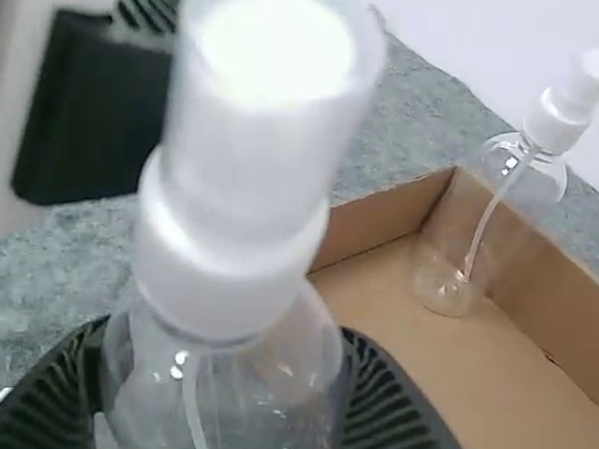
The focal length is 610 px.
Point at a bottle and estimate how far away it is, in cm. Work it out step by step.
Position in the image: (515, 179)
Edge pixels: (477, 153), (554, 204)
Size in the image = √((554 - 477)² + (204 - 153)²) = 92 px
Real size ≈ 4.1 cm
Distance from the camera = focal length · real size / size in the image = 610 · 4.1 / 92 = 27.2 cm
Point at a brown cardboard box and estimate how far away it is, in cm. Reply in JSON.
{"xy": [546, 381], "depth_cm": 29.8}
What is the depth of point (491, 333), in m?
0.31
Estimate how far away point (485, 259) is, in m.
0.31
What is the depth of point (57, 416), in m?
0.10
